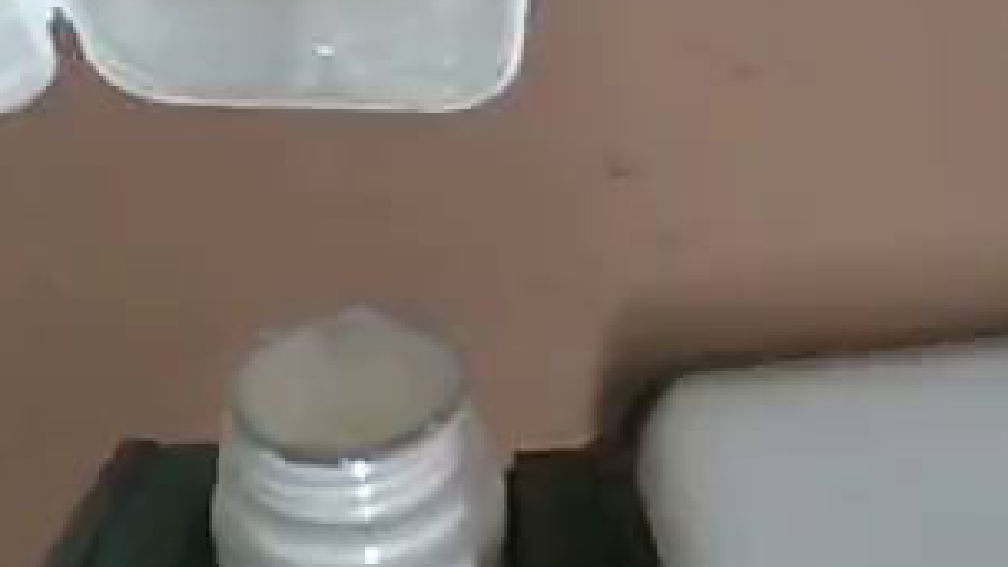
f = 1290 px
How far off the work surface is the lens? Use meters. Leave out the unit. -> 0.167
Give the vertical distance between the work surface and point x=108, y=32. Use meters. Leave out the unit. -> 0.016
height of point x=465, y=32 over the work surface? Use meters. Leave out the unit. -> 0.024
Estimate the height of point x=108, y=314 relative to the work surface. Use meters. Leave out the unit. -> 0.000
